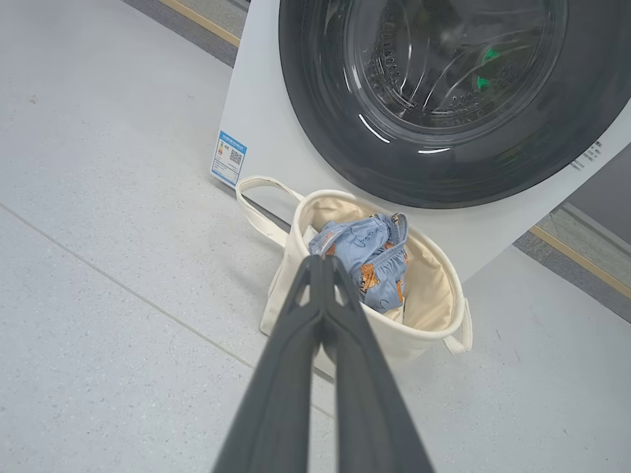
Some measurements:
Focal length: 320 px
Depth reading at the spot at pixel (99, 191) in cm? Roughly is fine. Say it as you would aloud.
Sixty-seven centimetres.

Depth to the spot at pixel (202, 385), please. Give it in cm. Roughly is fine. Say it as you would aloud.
Fifty centimetres.

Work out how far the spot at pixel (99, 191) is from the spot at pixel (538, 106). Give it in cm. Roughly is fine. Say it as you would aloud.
Seventy-nine centimetres.

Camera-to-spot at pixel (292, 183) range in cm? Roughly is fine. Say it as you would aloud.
Seventy centimetres.

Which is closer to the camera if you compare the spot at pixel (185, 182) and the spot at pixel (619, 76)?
The spot at pixel (619, 76).

